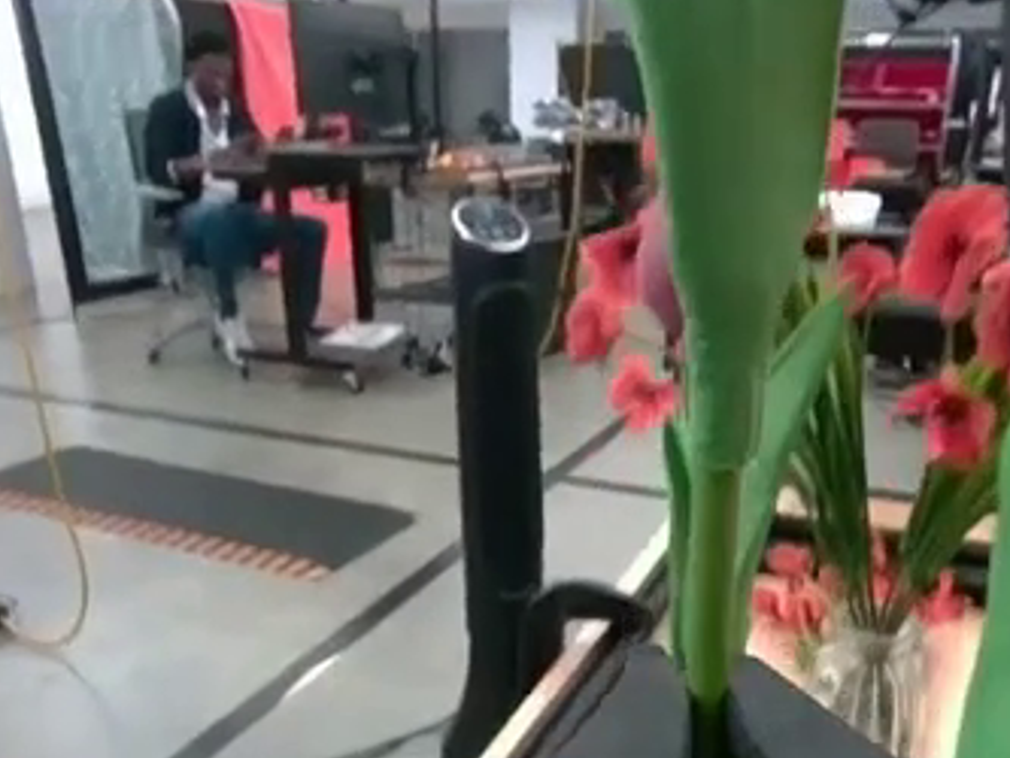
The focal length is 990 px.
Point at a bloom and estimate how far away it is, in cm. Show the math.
Location: (959, 416)
Endpoints: (926, 382), (981, 462)
Size in pixels = √((981 - 926)² + (462 - 382)²) = 97 px
Real size ≈ 2.8 cm
Depth = focal length × real size / size in pixels = 990 × 2.8 / 97 = 28.6 cm
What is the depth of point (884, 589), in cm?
41.0
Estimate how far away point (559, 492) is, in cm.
306.8
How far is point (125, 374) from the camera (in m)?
4.248
